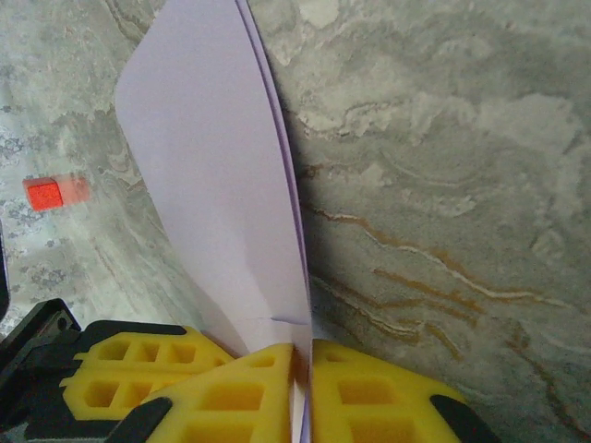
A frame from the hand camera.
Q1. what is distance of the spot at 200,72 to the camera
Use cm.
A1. about 10.8 centimeters

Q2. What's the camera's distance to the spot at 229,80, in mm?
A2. about 98 millimeters

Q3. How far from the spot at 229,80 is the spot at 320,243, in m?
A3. about 0.051 meters

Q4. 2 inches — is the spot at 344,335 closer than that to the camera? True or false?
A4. false

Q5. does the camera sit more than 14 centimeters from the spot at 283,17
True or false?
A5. false

